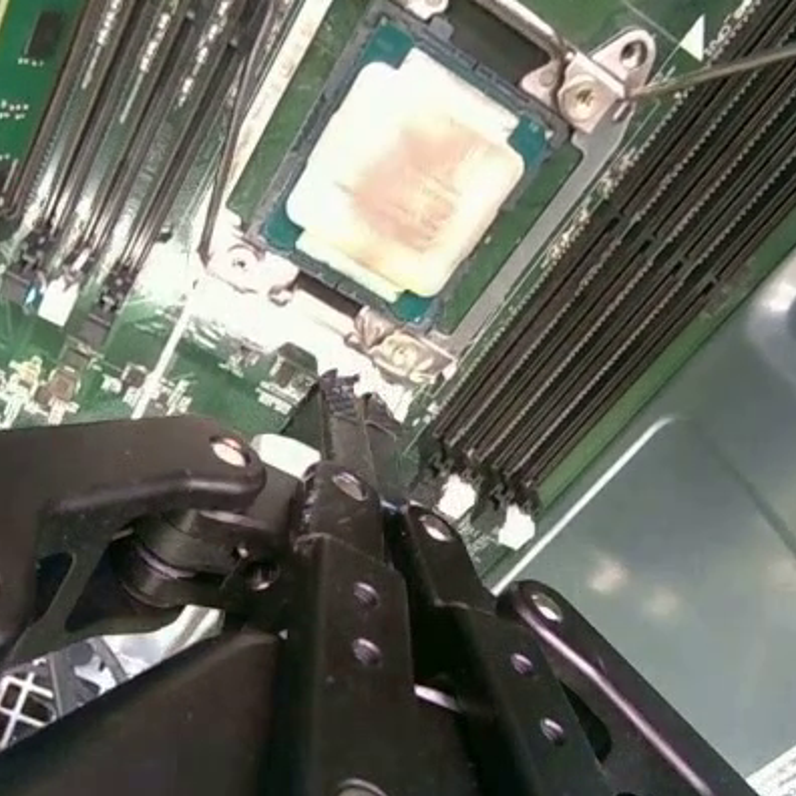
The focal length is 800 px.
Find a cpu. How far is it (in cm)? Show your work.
Location: (421, 169)
Opposite edges: (342, 273), (469, 83)
Size in the image = √((469 - 342)² + (273 - 83)²) = 229 px
Real size ≈ 4.9 cm
Depth = focal length · real size / size in the image = 800 · 4.9 / 229 = 17.1 cm
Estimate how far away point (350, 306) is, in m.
0.199
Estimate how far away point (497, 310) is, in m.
0.202
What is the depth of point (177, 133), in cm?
18.0
